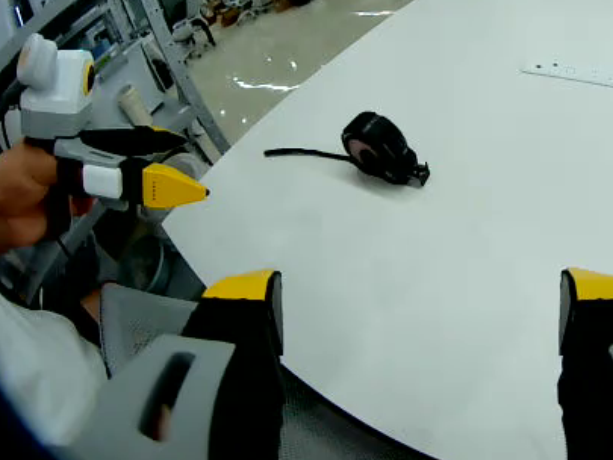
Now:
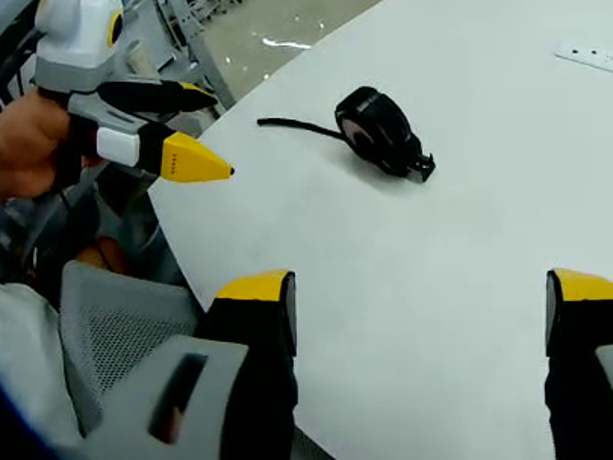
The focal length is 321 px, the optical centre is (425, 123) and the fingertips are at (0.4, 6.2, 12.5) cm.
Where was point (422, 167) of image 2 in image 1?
[419, 174]
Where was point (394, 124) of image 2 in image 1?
[394, 140]
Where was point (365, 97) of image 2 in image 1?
[368, 120]
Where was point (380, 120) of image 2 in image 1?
[382, 137]
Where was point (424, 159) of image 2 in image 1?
[420, 167]
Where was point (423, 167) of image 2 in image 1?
[420, 174]
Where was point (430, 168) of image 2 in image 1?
[426, 175]
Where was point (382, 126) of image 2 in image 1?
[384, 142]
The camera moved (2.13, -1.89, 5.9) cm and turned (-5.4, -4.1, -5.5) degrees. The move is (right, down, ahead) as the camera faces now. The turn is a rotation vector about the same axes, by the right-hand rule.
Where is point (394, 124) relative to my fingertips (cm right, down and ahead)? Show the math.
Match in image 1: (394, 140)
Lens distortion: small
With the camera's turn undone = (394, 140) rotated by (5.4, 4.1, 5.5) degrees = (417, 108)
Shift in x = 417 - 394 = 23 px
Pixels from centre = 417 - 425 = -8 px
Depth = (focal length · move right - pixels from centre · move ahead) / shift = (321 · 2.13 - (-8) · 5.9) / 23 = (683.73 - (-47.2)) / 23 = 730.93 / 23 = 31.8 cm
Right of the camera = (x - centre x) · depth / focal length = (394 - 425) · 31.8 / 321 = -3.1 cm
Down from the camera = (y - centre y) · depth / focal length = (124 - 123) · 31.8 / 321 = 0.1 cm
Offset = (right, down, depth) - fingertips = (-3.1, 0.1, 31.8) - (0.4, 6.2, 12.5) = (-3.5, -6.1, 19.3) cm
Between the fingers? no
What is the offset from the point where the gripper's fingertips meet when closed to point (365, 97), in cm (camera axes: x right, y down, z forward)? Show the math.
Match in image 1: (368, 120)
Lens distortion: small
With the camera's turn undone = (368, 120) rotated by (5.4, 4.1, 5.5) degrees = (393, 85)
Shift in x = 393 - 365 = 28 px
Pixels from centre = 393 - 425 = -32 px
Depth = (focal length · move right - pixels from centre · move ahead) / shift = (321 · 2.13 - (-32) · 5.9) / 28 = (683.73 - (-188.8)) / 28 = 872.53 / 28 = 31.2 cm
Right of the camera = (x - centre x) · depth / focal length = (365 - 425) · 31.2 / 321 = -5.8 cm
Down from the camera = (y - centre y) · depth / focal length = (97 - 123) · 31.2 / 321 = -2.5 cm
Offset = (right, down, depth) - fingertips = (-5.8, -2.5, 31.2) - (0.4, 6.2, 12.5) = (-6.2, -8.7, 18.7) cm
Between the fingers? no
